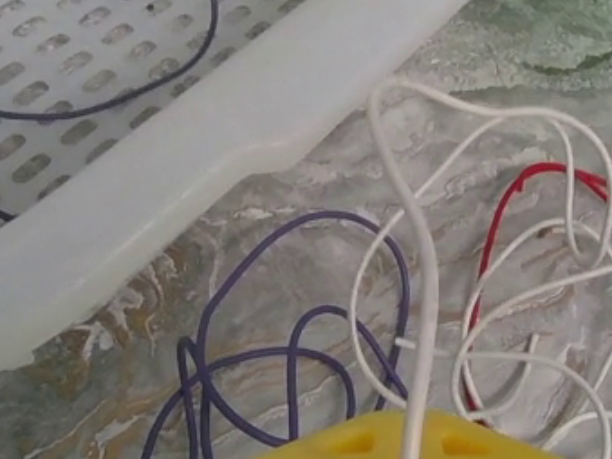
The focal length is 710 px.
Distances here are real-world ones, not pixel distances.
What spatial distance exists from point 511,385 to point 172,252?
0.319 ft

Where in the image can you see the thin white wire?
[423,241]

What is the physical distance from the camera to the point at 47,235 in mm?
81

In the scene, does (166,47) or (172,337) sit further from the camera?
(166,47)

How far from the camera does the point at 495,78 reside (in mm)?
236

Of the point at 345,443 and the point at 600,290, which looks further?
the point at 600,290

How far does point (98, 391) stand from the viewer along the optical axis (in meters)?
0.178

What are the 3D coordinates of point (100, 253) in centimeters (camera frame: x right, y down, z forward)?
(-2.2, 0.3, 8.1)

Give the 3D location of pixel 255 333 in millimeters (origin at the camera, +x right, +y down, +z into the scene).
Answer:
(-13, 27, 188)

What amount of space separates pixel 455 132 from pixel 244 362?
9.8 centimetres

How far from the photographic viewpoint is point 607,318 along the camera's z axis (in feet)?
0.649

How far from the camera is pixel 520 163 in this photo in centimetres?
22.1

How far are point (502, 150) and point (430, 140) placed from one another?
24 millimetres

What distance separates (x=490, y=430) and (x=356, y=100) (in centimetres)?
4.7

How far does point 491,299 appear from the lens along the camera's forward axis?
0.198m

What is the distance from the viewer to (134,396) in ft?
0.583

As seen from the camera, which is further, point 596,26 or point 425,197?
point 596,26

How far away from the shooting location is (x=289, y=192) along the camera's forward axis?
0.681ft
